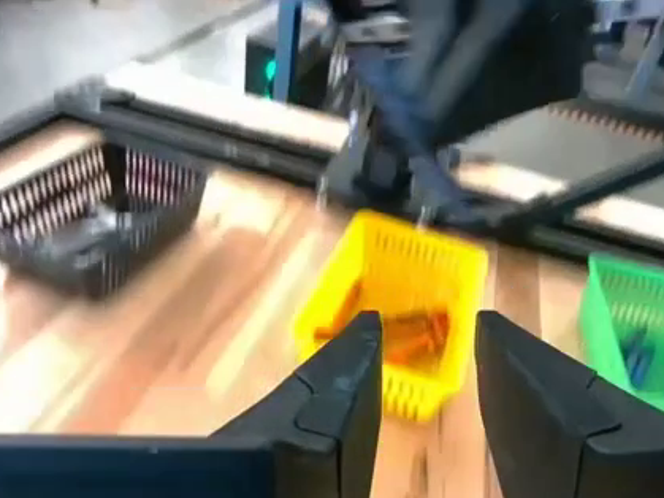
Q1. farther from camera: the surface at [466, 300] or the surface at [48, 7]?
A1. the surface at [48, 7]

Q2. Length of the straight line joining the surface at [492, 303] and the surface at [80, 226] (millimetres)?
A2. roughly 366 mm

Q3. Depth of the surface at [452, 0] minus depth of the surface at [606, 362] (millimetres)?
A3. roughly -180 mm

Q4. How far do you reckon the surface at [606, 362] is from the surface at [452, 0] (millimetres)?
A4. roughly 298 mm

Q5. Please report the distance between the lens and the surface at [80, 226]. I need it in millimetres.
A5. roughly 462 mm

